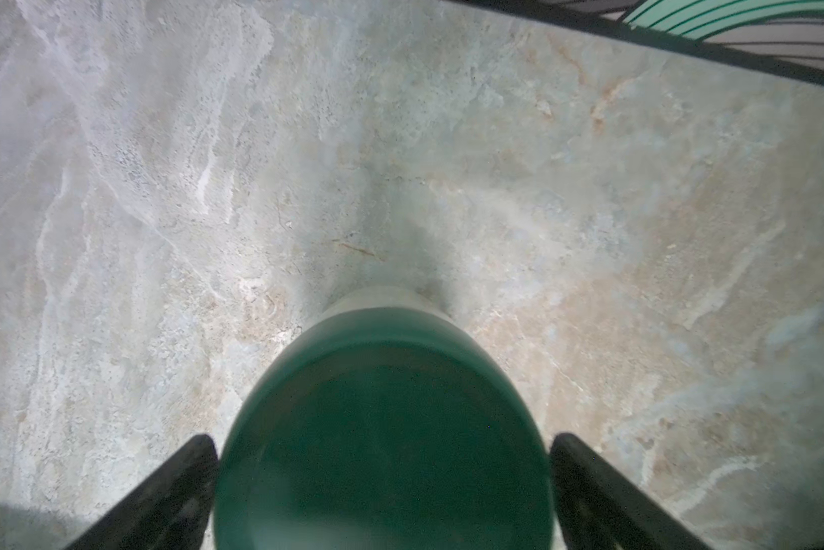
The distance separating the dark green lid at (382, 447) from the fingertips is 1.9 cm.
